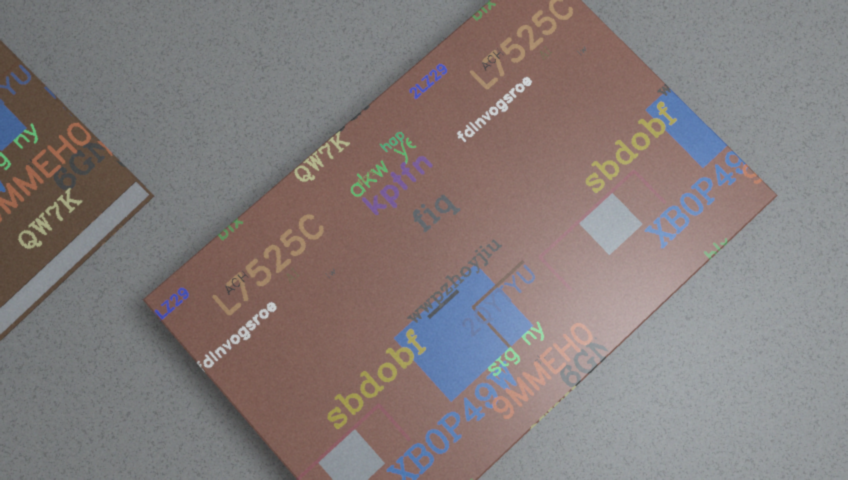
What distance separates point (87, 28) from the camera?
0.444 m

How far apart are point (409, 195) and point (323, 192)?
0.037 m

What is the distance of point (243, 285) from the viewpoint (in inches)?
15.58

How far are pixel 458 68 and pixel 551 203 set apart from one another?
0.241 ft

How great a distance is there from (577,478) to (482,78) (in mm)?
181

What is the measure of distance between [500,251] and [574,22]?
0.362 feet

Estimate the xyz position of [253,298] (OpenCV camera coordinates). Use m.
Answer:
(-0.073, 0.025, 0.395)

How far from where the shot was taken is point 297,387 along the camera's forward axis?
15.27 inches

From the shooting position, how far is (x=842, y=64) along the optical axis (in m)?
0.441

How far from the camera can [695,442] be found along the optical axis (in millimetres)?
409

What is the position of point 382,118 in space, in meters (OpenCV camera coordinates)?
(-0.018, -0.054, 0.409)

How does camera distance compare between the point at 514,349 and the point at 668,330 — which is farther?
the point at 668,330

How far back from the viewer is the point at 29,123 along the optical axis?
406 millimetres

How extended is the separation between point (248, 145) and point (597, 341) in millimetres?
183

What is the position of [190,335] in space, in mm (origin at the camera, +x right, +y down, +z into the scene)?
(-99, 40, 392)

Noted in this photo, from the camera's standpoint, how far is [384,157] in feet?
1.332

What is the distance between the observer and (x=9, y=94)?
0.408 metres

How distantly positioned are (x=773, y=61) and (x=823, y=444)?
17.8 cm

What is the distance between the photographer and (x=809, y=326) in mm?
418
